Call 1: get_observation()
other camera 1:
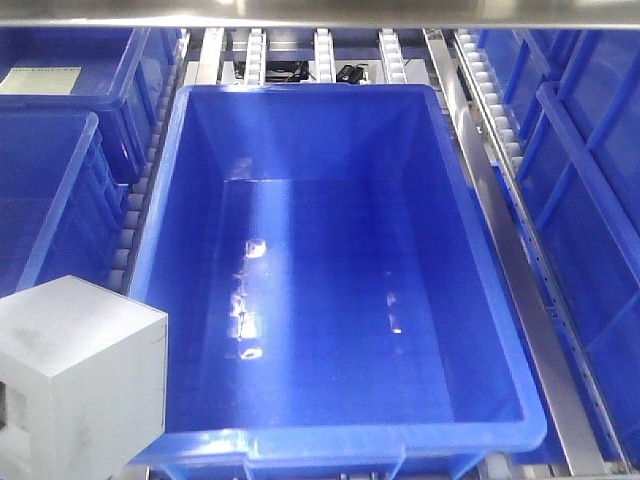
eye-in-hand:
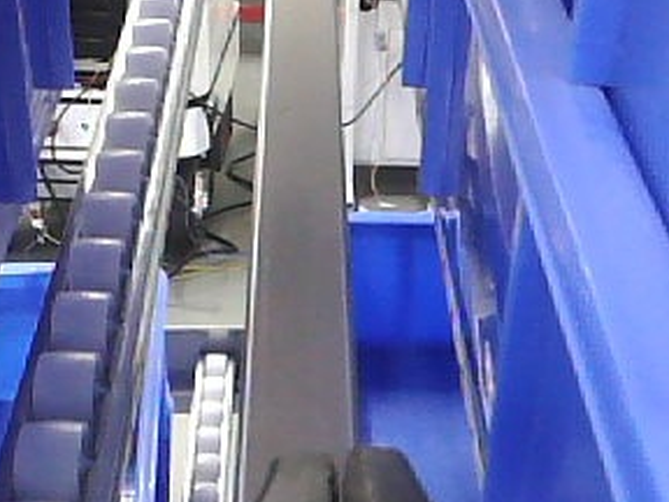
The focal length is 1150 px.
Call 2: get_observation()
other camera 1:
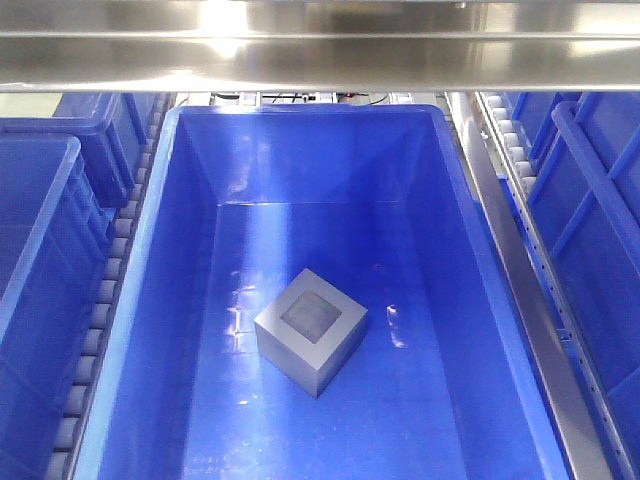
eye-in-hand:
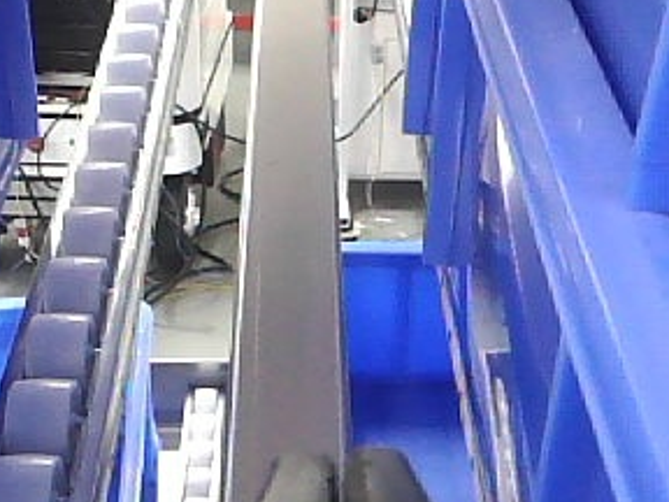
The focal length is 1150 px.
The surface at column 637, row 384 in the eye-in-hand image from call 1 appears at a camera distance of 160 mm.
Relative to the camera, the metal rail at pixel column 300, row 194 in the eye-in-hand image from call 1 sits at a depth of 512 mm.
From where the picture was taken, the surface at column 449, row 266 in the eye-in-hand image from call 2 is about 502 mm away.
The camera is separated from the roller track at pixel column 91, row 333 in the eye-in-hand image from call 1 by 410 mm.
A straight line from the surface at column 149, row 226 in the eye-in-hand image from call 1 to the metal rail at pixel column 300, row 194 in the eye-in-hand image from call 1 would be 71 mm long.
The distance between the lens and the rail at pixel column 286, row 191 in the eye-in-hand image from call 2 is 505 mm.
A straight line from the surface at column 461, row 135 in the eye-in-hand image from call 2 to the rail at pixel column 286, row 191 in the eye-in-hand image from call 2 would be 82 mm long.
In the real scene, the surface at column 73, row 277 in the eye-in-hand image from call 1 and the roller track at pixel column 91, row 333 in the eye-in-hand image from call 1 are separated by 27 mm, point to point.
